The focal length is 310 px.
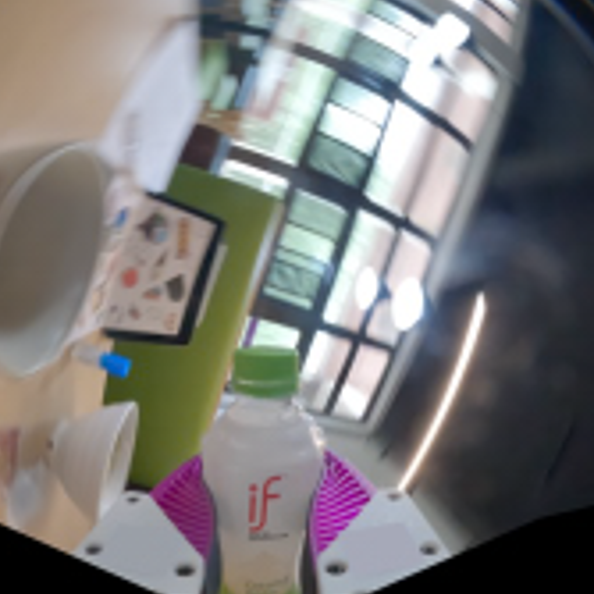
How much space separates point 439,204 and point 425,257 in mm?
671

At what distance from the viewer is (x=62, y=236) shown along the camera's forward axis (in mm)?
176

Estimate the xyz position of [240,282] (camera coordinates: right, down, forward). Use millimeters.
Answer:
(-215, -56, 1174)

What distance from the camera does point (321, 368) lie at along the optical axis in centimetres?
344.5

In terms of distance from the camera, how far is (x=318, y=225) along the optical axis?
3122mm

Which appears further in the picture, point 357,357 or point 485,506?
point 357,357

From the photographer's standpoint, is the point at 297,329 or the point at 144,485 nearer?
the point at 144,485

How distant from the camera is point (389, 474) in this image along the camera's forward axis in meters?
2.507

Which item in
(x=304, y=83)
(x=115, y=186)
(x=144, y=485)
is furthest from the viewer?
(x=304, y=83)

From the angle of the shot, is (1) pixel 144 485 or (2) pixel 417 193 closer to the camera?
(1) pixel 144 485

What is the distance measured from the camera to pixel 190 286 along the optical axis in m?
0.580

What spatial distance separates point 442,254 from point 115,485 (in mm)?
3580

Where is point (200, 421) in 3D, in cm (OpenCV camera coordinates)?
(-38.3, 50.2, 114.8)

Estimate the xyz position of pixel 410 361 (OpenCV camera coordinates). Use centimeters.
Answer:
(131.8, 70.1, 335.4)

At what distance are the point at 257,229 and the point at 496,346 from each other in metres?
2.426

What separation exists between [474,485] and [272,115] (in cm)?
396.8

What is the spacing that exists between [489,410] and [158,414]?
102.21 inches

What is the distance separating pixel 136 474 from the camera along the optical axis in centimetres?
108.2

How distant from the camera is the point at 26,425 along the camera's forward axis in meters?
0.206

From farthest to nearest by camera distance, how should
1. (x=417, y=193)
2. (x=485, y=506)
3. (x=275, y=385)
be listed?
1. (x=417, y=193)
2. (x=485, y=506)
3. (x=275, y=385)

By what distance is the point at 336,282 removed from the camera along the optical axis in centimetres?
328.6

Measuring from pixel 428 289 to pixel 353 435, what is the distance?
1.846m

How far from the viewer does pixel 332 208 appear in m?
3.102
